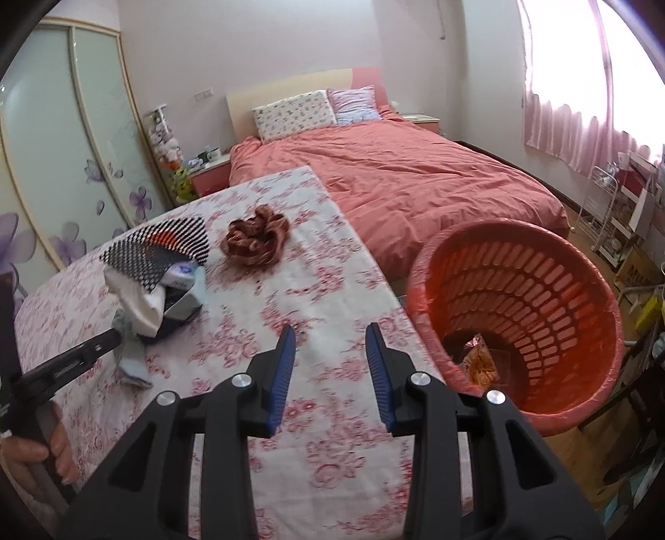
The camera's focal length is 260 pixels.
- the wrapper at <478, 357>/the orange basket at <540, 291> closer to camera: the orange basket
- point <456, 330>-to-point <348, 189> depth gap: 22.9 inches
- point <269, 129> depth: 75.1 inches
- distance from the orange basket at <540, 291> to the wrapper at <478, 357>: 6.2 inches
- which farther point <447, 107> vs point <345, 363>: point <447, 107>
